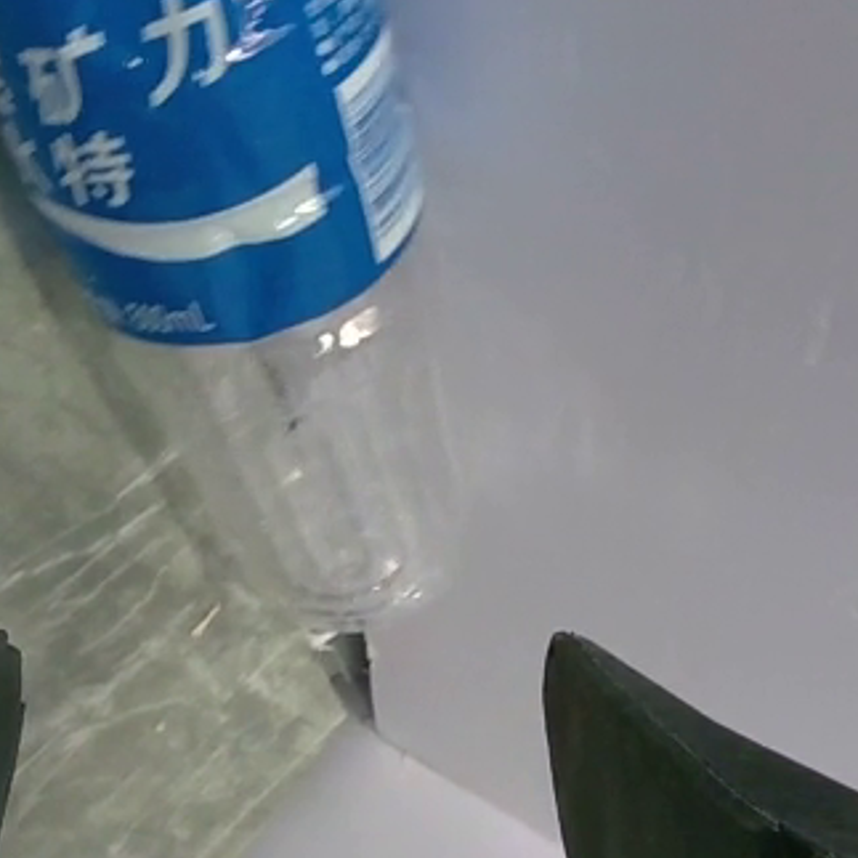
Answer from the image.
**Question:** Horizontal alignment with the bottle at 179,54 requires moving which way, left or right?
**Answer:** I'd say left.

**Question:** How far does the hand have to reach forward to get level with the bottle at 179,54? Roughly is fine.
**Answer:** About 6 centimetres.

